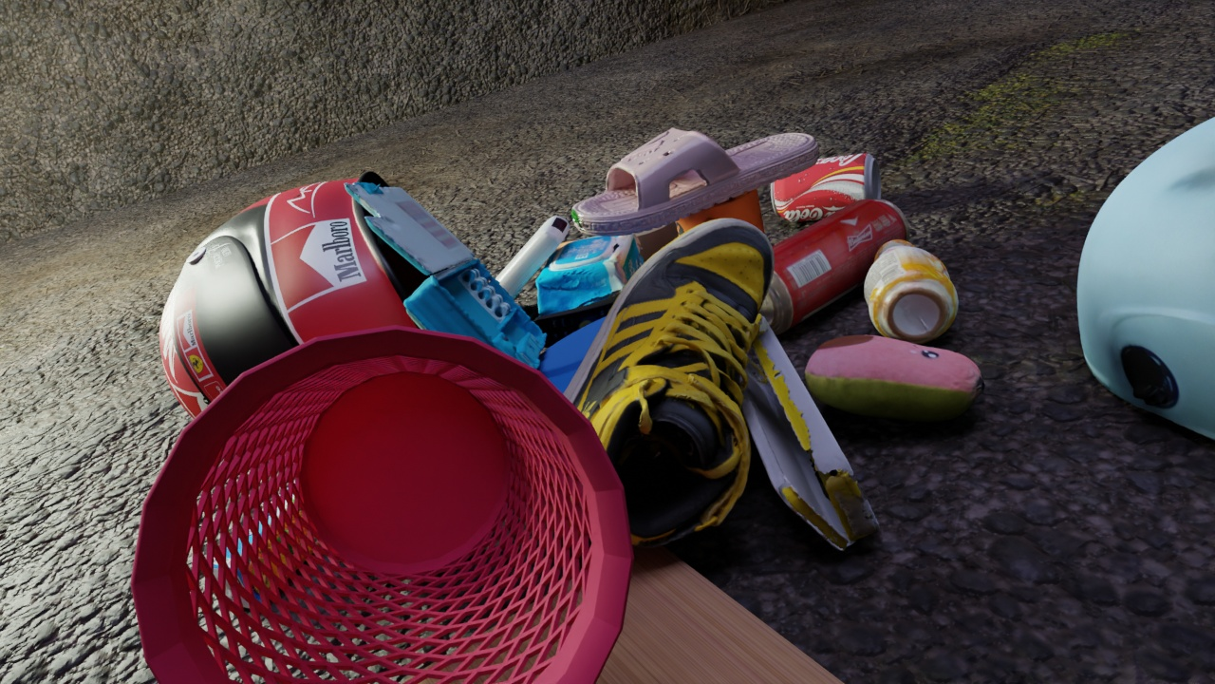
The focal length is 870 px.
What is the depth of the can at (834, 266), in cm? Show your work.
Edges: (761, 309), (906, 220)
Real size parallel to the image plane: about 14.6 cm
Apparent size = sqrt((906 - 761)^2 + (309 - 220)^2) = 170 px
Distance = focal length * real size / apparent size = 870 * 14.6 / 170 = 74.7 cm
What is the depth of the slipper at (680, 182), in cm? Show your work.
Edges: (576, 227), (810, 135)
Real size parallel to the image plane: about 22.2 cm
Apparent size = sqrt((810 - 576)^2 + (227 - 135)^2) = 251 px
Distance = focal length * real size / apparent size = 870 * 22.2 / 251 = 76.9 cm
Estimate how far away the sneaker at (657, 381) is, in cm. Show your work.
Edges: (692, 229), (657, 543)
Real size parallel to the image plane: about 18.6 cm
Apparent size = sqrt((692 - 657)^2 + (543 - 229)^2) = 316 px
Distance = focal length * real size / apparent size = 870 * 18.6 / 316 = 51.2 cm
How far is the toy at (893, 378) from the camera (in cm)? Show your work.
Edges: (807, 365), (979, 393)
Real size parallel to the image plane: about 11.3 cm
Apparent size = sqrt((979 - 807)^2 + (393 - 365)^2) = 174 px
Distance = focal length * real size / apparent size = 870 * 11.3 / 174 = 56.5 cm
